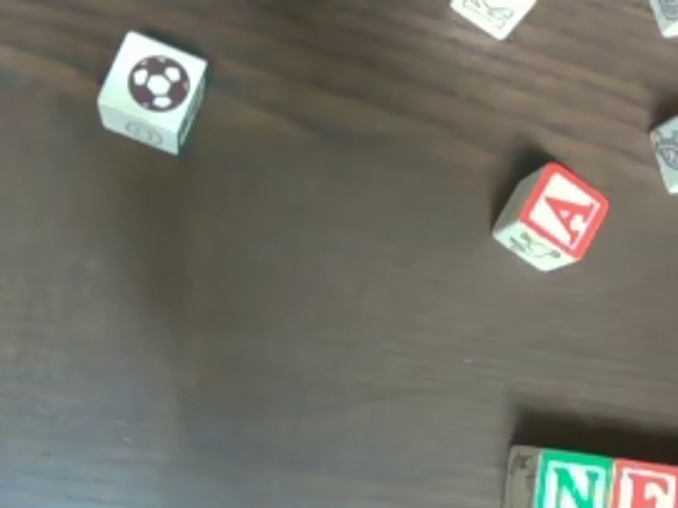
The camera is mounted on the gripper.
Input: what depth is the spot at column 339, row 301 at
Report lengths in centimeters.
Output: The depth is 32.1 cm.
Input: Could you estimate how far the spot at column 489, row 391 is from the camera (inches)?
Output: 12.8 in, roughly.
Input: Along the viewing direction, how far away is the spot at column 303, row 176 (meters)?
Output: The camera is 0.328 m from the spot at column 303, row 176.
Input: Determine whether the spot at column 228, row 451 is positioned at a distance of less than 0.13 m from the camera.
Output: No
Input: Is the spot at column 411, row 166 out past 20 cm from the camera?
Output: Yes
